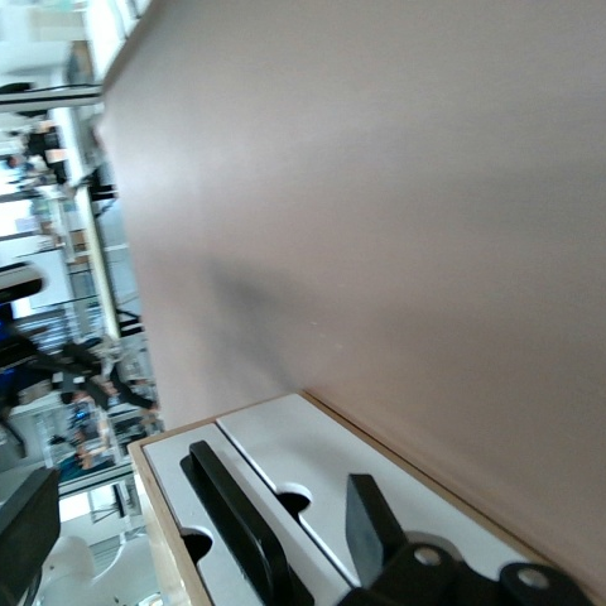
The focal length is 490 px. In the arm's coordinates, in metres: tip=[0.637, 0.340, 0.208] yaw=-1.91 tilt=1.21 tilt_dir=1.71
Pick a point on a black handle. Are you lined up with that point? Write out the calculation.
Black handle: pixel (236, 530)
Spot straight below the gripper: (603, 335)
Gap right in the image ~ -0.080 m
Gap up in the image ~ -0.169 m
Image right, in the arm's axes = (cos(yaw), sin(yaw)) = (cos(-1.91), sin(-1.91)) = (-0.333, -0.943)
Image up, in the arm's axes = (-sin(yaw), cos(yaw)) = (0.943, -0.333)
Move = gap right * image right + gap up * image up = -0.080 * (-0.333, -0.943) + (-0.169) * (0.943, -0.333) = (-0.133, 0.132) m
Goal = tip + move = (0.637, 0.340) + (-0.133, 0.132) = (0.504, 0.472) m
Length of the move = sqrt((-0.133)**2 + 0.132**2) = 0.187 m
Lined up (within 0.02 m)? 0.187 >= 0.02, so no
